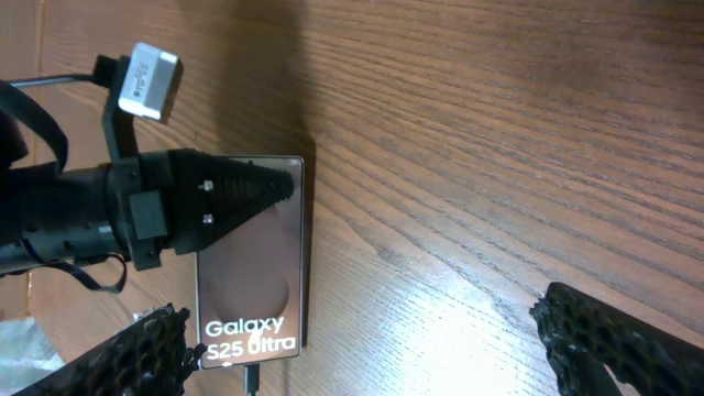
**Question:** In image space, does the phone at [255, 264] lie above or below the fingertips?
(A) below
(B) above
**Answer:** B

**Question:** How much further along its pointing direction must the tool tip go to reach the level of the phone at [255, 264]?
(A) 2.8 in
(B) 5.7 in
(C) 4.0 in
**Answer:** B

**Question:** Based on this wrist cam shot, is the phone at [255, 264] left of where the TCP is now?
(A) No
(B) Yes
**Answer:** B

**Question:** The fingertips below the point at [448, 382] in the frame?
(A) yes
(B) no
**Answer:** B

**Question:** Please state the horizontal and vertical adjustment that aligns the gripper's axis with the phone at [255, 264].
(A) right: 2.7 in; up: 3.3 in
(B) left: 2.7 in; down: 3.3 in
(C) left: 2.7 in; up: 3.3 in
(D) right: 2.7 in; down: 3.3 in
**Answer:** B

